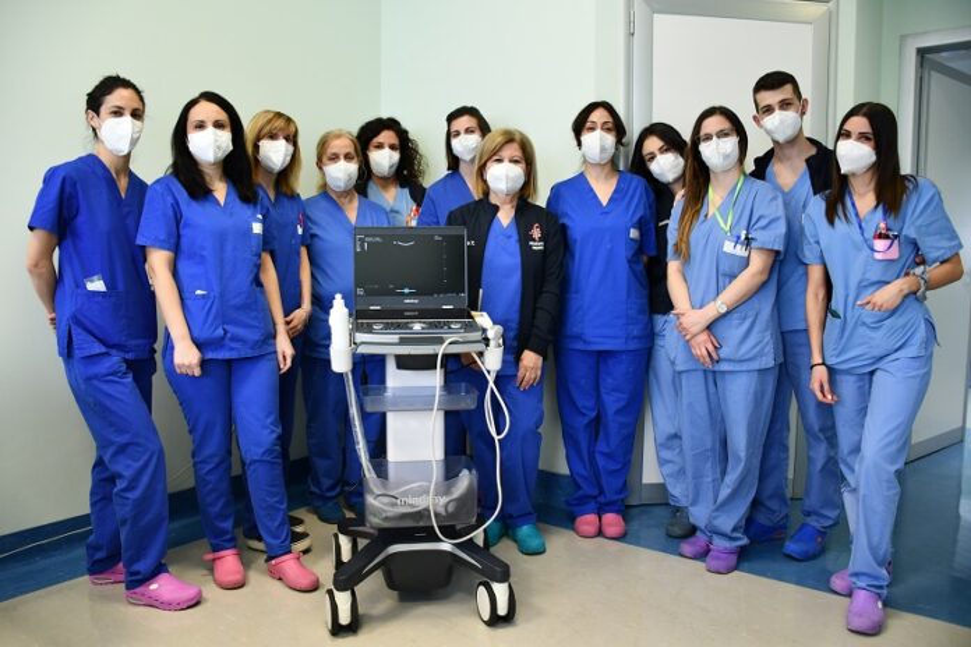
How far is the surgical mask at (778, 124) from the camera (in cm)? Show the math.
Edge pixels: (760, 125), (802, 125)
Real size ≈ 15.8 cm
Size in pixels = 802 - 760 = 42 px
Focal length ≈ 730 px
Distance = focal length · real size / size in pixels = 730 · 15.8 / 42 = 274.6 cm
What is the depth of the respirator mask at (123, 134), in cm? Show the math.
Edge pixels: (97, 132), (141, 132)
Real size ≈ 14.7 cm
Size in pixels = 141 - 97 = 44 px
Distance = focal length · real size / size in pixels = 730 · 14.7 / 44 = 243.9 cm
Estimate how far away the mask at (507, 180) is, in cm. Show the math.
Edge pixels: (484, 178), (525, 178)
Real size ≈ 15.4 cm
Size in pixels = 525 - 484 = 41 px
Distance = focal length · real size / size in pixels = 730 · 15.4 / 41 = 274.2 cm
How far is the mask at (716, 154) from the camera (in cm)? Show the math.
Edge pixels: (699, 151), (739, 151)
Real size ≈ 13.5 cm
Size in pixels = 739 - 699 = 40 px
Distance = focal length · real size / size in pixels = 730 · 13.5 / 40 = 246.4 cm
